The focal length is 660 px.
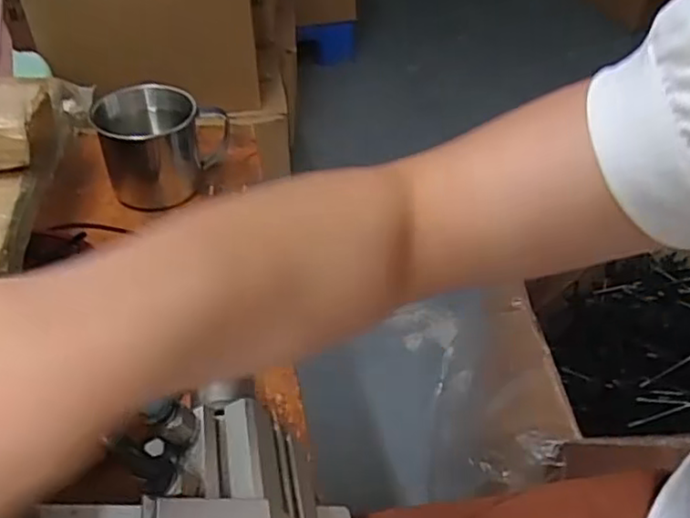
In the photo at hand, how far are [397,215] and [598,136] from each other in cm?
7.9

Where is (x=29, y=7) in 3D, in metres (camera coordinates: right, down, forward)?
(-0.595, -0.474, 1.238)

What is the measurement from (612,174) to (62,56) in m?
1.378

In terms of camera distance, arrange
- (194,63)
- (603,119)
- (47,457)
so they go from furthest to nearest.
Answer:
(194,63), (603,119), (47,457)

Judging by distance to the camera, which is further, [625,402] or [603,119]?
[625,402]

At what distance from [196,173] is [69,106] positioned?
18.2 cm

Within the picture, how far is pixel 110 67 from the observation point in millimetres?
1409

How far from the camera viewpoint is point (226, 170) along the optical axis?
0.535m

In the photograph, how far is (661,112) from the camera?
0.223m

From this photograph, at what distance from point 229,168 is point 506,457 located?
457 millimetres

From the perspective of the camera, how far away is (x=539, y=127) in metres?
0.259

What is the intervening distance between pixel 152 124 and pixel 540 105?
342mm

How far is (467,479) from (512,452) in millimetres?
158

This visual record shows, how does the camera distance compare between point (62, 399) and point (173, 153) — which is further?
point (173, 153)

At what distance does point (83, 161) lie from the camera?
522 millimetres

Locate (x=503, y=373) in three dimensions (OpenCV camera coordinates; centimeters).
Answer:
(19.9, 14.4, 82.5)

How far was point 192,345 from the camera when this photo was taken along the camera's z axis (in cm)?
17.4

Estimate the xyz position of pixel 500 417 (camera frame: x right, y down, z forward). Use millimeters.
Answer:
(179, 181, 754)

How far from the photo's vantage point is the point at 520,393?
78.3 centimetres

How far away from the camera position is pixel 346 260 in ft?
0.816

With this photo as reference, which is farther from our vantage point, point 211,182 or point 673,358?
point 673,358

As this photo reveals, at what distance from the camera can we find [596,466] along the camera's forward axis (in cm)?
66.1

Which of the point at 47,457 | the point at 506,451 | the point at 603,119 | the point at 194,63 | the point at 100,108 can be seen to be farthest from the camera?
the point at 194,63
